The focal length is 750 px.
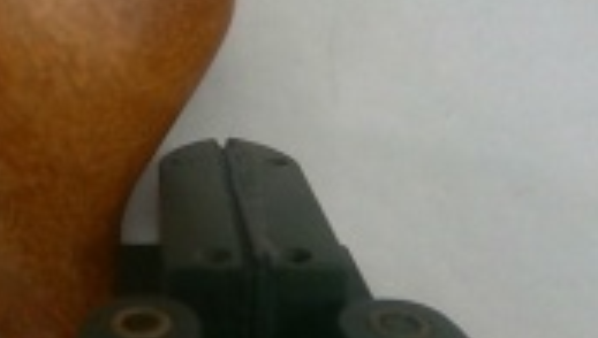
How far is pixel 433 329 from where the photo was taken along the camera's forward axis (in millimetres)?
73

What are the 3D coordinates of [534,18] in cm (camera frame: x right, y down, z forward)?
(3.7, -2.4, 13.0)

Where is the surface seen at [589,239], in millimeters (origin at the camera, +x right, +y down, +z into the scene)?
(44, 11, 128)

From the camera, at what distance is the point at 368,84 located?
0.411ft

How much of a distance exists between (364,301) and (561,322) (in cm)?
6.2

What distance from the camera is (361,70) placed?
0.412ft

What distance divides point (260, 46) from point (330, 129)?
18 millimetres

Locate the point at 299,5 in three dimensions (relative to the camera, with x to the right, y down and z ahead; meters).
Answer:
(-0.001, -0.027, 0.125)

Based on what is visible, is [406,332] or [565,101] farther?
[565,101]

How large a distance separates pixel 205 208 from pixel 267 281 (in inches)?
0.56

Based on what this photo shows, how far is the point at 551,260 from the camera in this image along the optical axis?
0.127 meters

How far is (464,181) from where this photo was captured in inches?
4.97

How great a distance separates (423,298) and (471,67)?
0.124 feet

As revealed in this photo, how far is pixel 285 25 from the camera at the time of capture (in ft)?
0.409

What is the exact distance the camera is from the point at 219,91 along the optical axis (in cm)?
12.2

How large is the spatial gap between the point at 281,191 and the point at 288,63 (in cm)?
3.9

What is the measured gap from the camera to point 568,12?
13.1cm

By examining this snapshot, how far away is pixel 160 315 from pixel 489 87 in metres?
0.077

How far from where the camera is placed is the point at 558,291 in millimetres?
127
